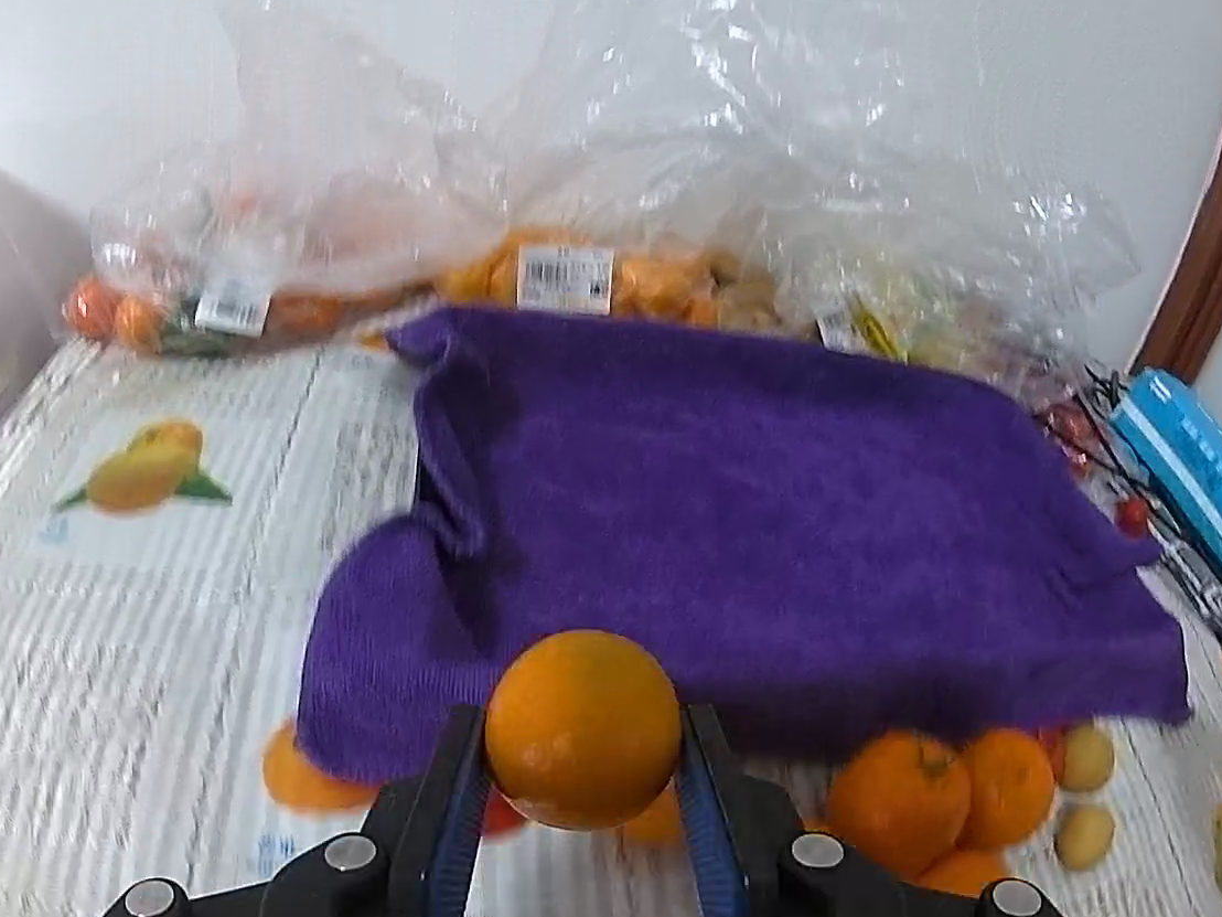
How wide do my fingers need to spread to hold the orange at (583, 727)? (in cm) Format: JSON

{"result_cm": 3.2}

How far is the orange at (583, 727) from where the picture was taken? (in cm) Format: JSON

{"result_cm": 10.0}

